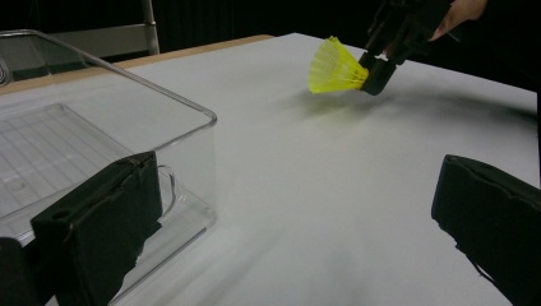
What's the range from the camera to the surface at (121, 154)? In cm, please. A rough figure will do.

That's 24cm.

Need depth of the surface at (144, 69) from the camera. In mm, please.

About 413mm.

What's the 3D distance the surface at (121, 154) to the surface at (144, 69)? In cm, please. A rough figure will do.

Roughly 22cm in a straight line.

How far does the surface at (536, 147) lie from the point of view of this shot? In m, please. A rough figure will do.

0.32m.

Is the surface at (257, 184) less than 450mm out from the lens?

Yes.

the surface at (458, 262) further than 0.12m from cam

Yes.

